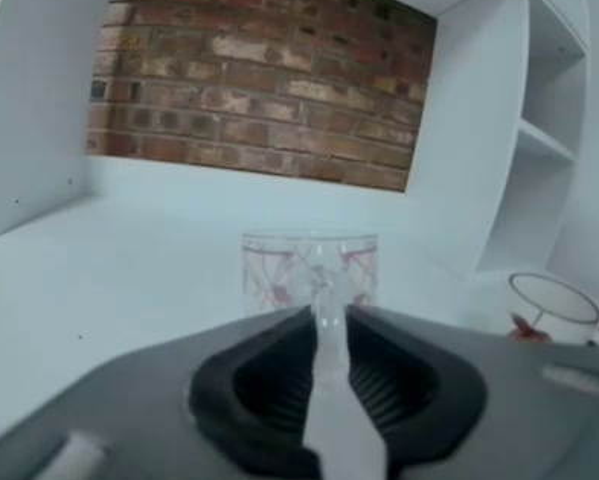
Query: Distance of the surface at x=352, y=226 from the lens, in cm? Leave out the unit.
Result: 49.2
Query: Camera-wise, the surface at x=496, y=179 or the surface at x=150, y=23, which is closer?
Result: surface at x=496, y=179
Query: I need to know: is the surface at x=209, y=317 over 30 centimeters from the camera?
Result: no
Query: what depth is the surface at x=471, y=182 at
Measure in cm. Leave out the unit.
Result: 30.3
